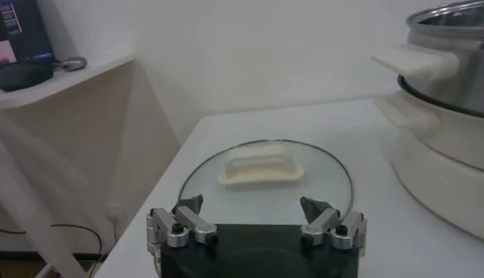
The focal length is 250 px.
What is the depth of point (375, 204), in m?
0.342
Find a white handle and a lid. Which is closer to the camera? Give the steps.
White handle: pixel (414, 61), depth ≈ 23.9 cm
Lid: pixel (261, 202), depth ≈ 38.6 cm
Depths: 23.9 < 38.6
Closer to the camera: white handle
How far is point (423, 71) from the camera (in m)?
0.230
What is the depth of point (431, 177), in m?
0.291
